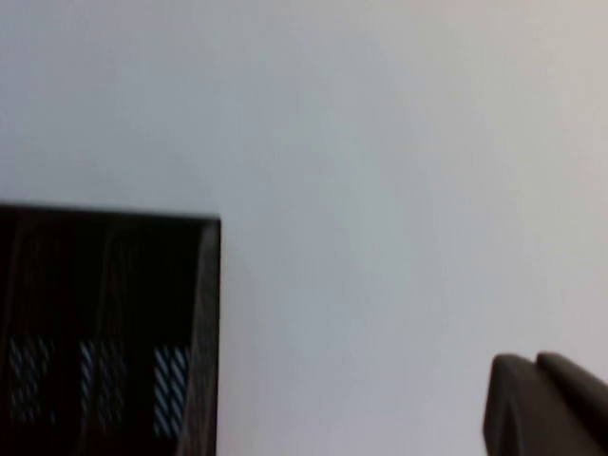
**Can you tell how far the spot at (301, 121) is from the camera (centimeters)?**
57.7 centimeters

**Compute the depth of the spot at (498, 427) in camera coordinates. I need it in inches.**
4.4 inches

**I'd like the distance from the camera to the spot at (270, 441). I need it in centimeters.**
61.6 centimeters

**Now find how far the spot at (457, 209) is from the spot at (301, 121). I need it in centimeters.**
18.1 centimeters

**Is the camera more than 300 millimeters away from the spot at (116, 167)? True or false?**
true

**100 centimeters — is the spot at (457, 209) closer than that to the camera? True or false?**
true

